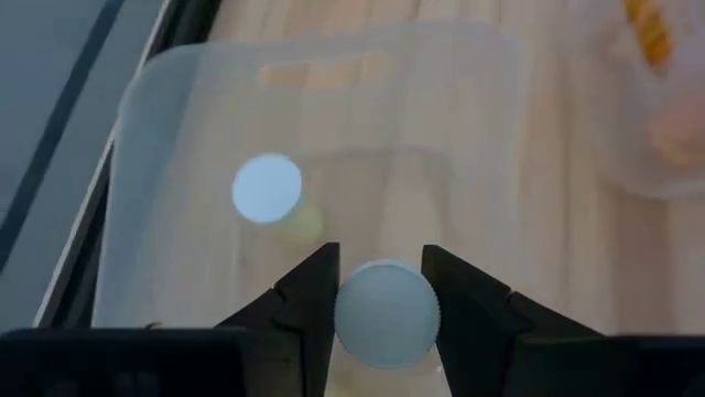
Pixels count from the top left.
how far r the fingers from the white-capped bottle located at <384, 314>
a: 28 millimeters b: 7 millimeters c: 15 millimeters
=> a
